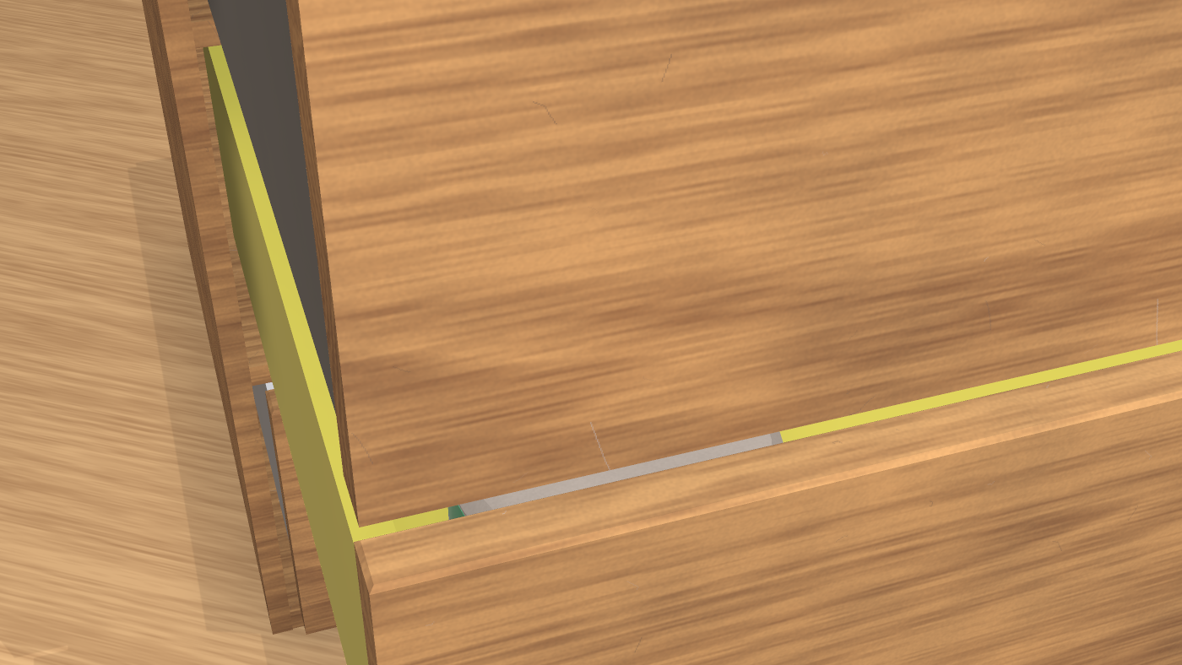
Give the depth of point (1016, 657) relative to the camera. Answer in a sentence. The depth is 30.0 cm.
Of the two, point (712, 496) and point (1176, 628), which is closest to the camera? Answer in a sentence. The nearer one is point (712, 496).
Of point (873, 143) and point (1088, 550), which lies nearer to the camera? Answer in a sentence. The nearer one is point (873, 143).
Depth estimate for point (291, 445), please. Answer in a sentence. I'd estimate 38.4 cm.
Find the distance between point (353, 352) and the camera. Answer in a sentence. I'd estimate 19.5 cm.
In the actual world, point (353, 352) is how far from point (712, 496)? Tell me briefly. Around 7.3 cm.
I'd like to know the distance between point (1088, 550) and point (291, 445). Answer in a sentence. It's about 20.9 cm.
Measure the straight-line distance from point (873, 143) to point (1176, 628). Tell me briefly. Close to 17.2 cm.
